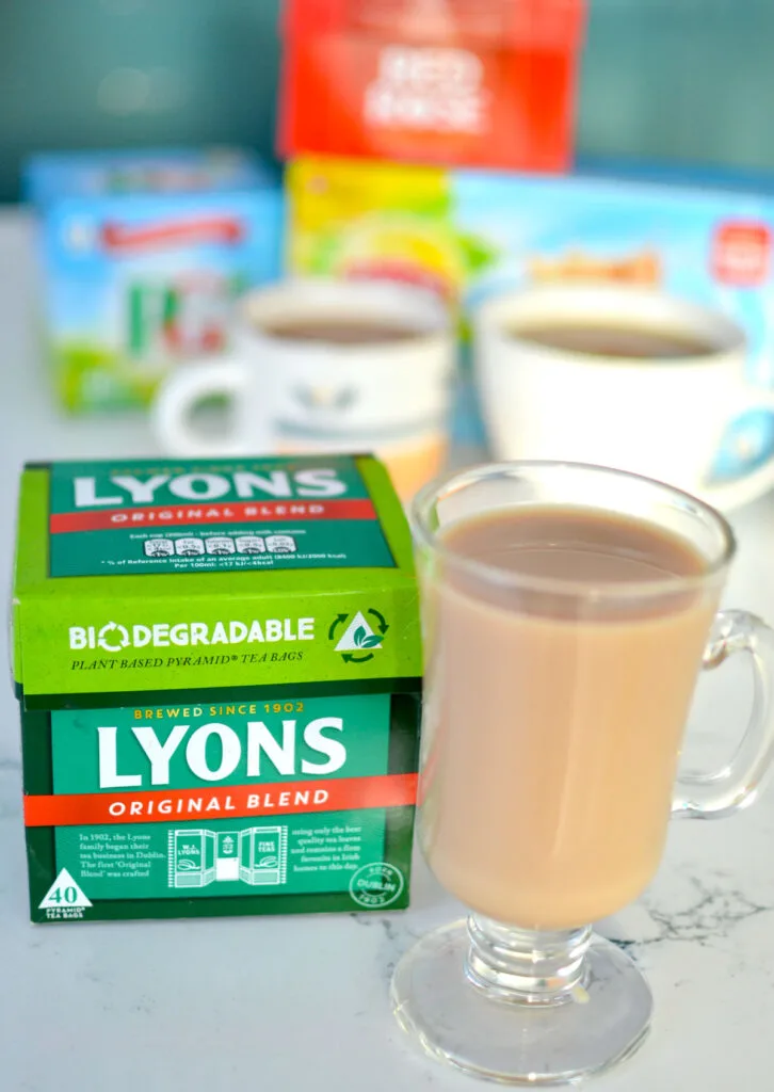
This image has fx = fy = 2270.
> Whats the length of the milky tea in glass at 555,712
Measured end to end, the milky tea in glass at 555,712 is approximately 4.4 inches.
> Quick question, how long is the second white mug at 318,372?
The longest measurement of the second white mug at 318,372 is around 4.8 inches.
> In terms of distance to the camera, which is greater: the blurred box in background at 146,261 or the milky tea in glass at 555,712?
Seen from the camera, of the blurred box in background at 146,261 and the milky tea in glass at 555,712 the further one is the blurred box in background.
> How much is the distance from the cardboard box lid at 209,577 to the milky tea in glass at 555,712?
Straight-line distance, the cardboard box lid at 209,577 to the milky tea in glass at 555,712: 4.4 inches.
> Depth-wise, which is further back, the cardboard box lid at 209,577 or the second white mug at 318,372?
Of the cardboard box lid at 209,577 and the second white mug at 318,372, the camera is farther from the second white mug.
